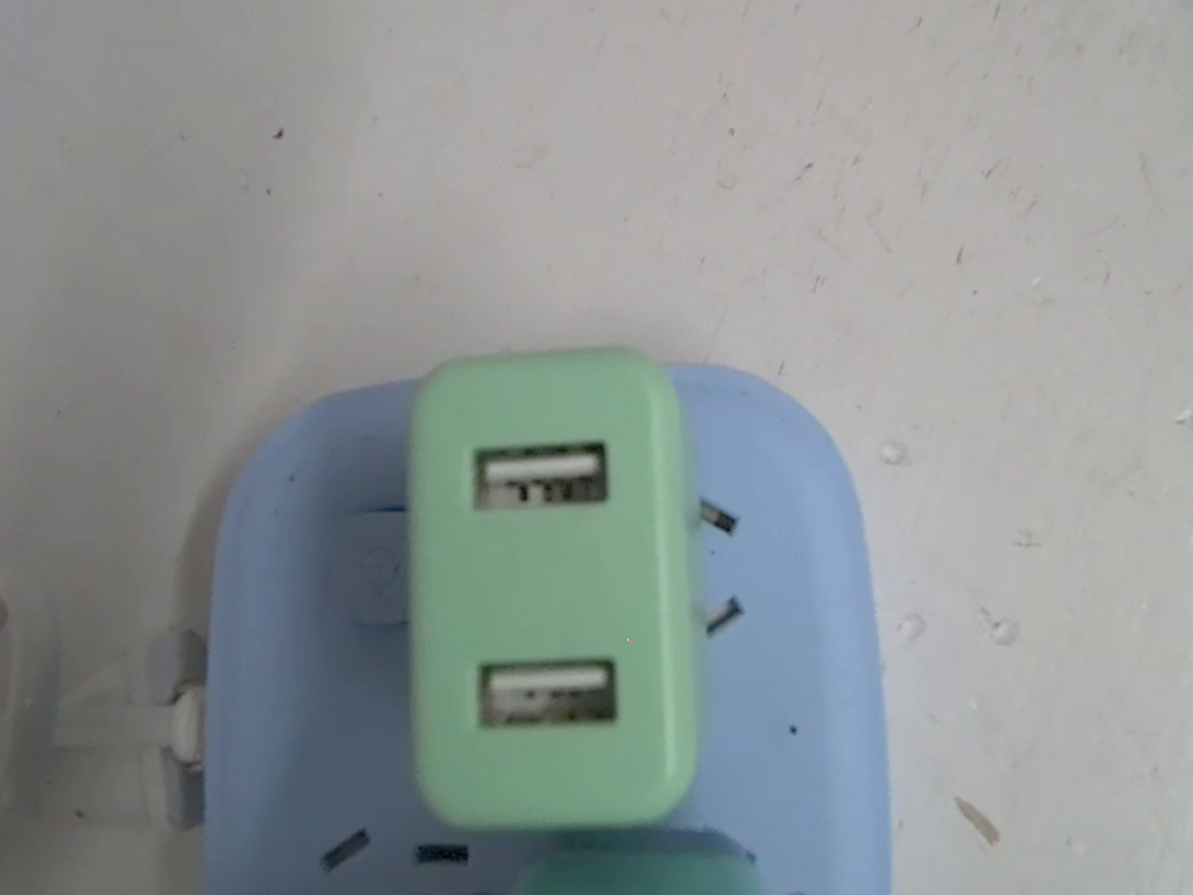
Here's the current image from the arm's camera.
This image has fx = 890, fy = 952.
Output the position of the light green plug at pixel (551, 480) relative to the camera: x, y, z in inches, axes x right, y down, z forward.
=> (-0.3, 0.2, 3.2)
